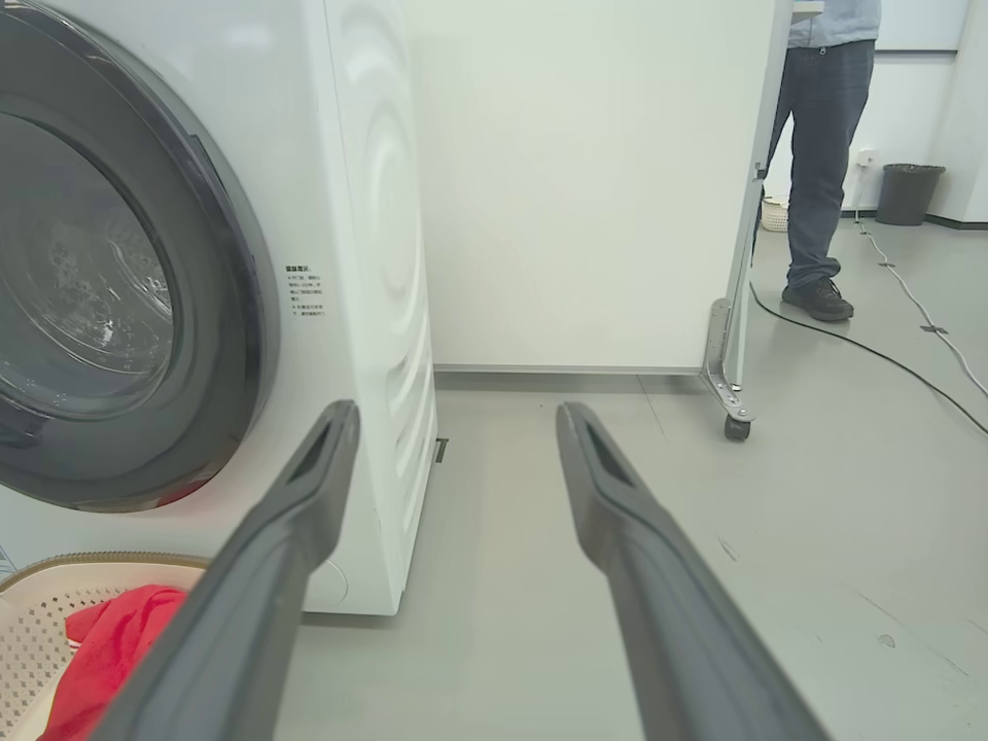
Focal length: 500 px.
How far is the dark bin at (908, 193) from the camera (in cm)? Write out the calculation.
Actual span: about 21.3 cm
Edge pixels: (881, 190), (931, 197)
Apparent span = sqrt((931 - 881)^2 + (197 - 190)^2) = 50 px
Depth = focal length * actual span / apparent span = 500 * 21.3 / 50 = 213.0 cm
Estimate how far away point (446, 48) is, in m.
0.792
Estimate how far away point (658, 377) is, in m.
1.156
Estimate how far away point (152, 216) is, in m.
0.365
